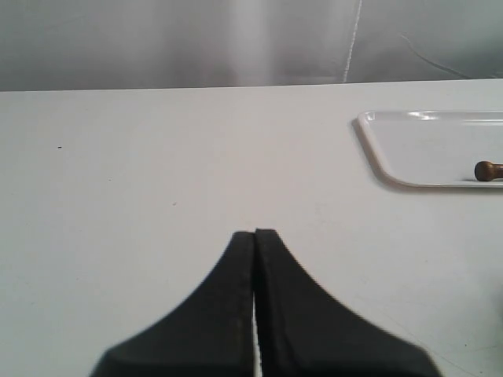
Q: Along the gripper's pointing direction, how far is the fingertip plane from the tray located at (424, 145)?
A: 370 millimetres from the fingertips.
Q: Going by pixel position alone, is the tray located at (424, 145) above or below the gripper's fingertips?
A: The tray located at (424, 145) appears above the gripper's fingertips in the camera image.
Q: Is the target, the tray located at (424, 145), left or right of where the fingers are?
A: From what I can see, right.
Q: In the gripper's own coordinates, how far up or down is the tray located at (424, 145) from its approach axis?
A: Shift 70 millimetres down.
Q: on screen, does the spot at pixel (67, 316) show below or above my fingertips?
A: The spot at pixel (67, 316) appears below the fingertips in the photo.
